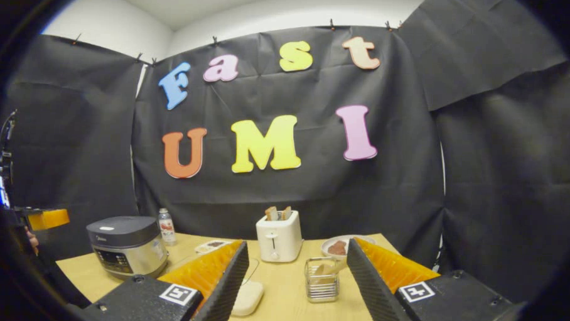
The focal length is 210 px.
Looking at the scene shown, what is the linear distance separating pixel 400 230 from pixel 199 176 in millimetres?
1146

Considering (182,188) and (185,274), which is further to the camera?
(182,188)

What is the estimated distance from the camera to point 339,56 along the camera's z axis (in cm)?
102.0

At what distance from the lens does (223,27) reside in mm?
1222

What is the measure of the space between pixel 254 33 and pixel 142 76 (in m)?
0.95

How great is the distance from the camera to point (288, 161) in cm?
102.0

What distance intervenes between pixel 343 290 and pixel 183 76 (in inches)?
60.25

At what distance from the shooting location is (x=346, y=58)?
1.01 meters

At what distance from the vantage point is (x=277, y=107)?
105.6cm

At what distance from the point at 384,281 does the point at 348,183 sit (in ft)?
3.02

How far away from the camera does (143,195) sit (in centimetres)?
108.6

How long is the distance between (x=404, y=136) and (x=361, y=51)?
626 mm

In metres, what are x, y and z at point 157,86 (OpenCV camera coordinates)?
(-0.936, -0.616, 1.179)

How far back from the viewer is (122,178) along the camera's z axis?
0.98 meters

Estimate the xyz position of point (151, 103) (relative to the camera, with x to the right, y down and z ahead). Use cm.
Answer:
(-95.2, -46.2, 116.1)

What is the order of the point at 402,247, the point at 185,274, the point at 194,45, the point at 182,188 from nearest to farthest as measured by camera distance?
the point at 185,274, the point at 402,247, the point at 182,188, the point at 194,45

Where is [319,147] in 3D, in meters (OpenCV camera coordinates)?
(0.174, -0.071, 1.000)

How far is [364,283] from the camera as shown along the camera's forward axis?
9.9 cm

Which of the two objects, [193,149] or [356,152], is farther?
[193,149]

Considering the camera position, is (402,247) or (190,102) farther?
(190,102)

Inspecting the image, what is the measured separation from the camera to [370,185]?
3.086ft

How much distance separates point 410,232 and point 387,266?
1.05 metres

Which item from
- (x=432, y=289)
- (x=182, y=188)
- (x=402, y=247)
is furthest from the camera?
(x=182, y=188)
